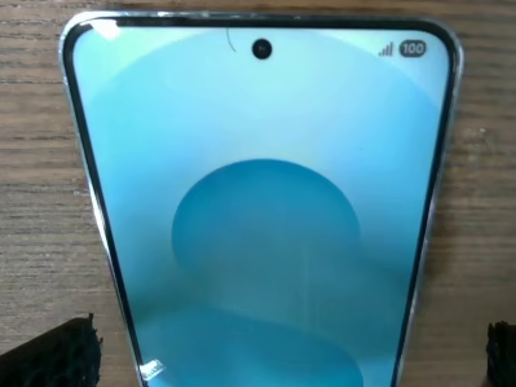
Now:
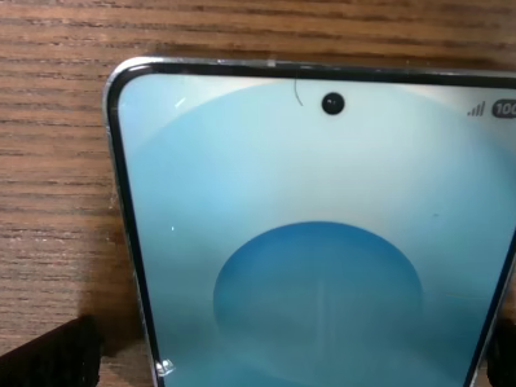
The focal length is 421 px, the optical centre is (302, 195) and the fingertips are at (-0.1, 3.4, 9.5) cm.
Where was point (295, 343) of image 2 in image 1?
[249, 276]
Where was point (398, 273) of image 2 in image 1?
[335, 205]
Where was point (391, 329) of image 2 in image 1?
[335, 260]
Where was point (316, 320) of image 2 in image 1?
[266, 251]
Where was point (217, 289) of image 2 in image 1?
[175, 228]
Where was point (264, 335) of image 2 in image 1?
[220, 270]
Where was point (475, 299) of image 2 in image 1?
[408, 229]
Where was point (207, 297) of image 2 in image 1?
[166, 236]
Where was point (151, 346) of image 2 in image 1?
[122, 297]
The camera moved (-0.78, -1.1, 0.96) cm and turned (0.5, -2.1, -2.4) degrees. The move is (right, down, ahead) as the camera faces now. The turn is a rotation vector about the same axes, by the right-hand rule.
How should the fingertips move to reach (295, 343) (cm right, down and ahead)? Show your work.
Match in image 1: (249, 276)
Lens distortion: small
Corrected for the turn = (249, 276) rotated by (-0.5, 2.1, 2.4) degrees = (261, 278)
Shift in y = 278 - 343 = -65 px
Pixels from centre = 278 - 195 = 83 px
Depth = (focal length * move down - pixels from centre * move ahead) / shift = (421 * (-1.1) - 83 * 0.96) / (-65) = (-463.1 - 79.68) / (-65) = -542.78 / (-65) = 8.4 cm
Right of the camera = (x - centre x) * depth / focal length = (295 - 302) * 8.4 / 421 = -0.1 cm
Down from the camera = (y - centre y) * depth / focal length = (343 - 195) * 8.4 / 421 = 3.0 cm
Offset = (right, down, depth) - fingertips = (-0.1, 3.0, 8.4) - (-0.1, 3.4, 9.5) = (0.0, -0.4, -1.1) cm
Would closing now pinch that exact spot? yes
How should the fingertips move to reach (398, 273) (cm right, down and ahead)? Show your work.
Match in image 1: (335, 205)
Lens distortion: small
Corrected for the turn = (335, 205) rotated by (-0.5, 2.1, 2.4) degrees = (350, 210)
Shift in y = 210 - 273 = -63 px
Pixels from centre = 210 - 195 = 15 px
Depth = (focal length * move down - pixels from centre * move ahead) / shift = (421 * (-1.1) - 15 * 0.96) / (-63) = (-463.1 - 14.4) / (-63) = -477.5 / (-63) = 7.6 cm
Right of the camera = (x - centre x) * depth / focal length = (398 - 302) * 7.6 / 421 = 1.7 cm
Down from the camera = (y - centre y) * depth / focal length = (273 - 195) * 7.6 / 421 = 1.4 cm
Offset = (right, down, depth) - fingertips = (1.7, 1.4, 7.6) - (-0.1, 3.4, 9.5) = (1.8, -2.0, -1.9) cm
Would closing now pinch that exact spot? no
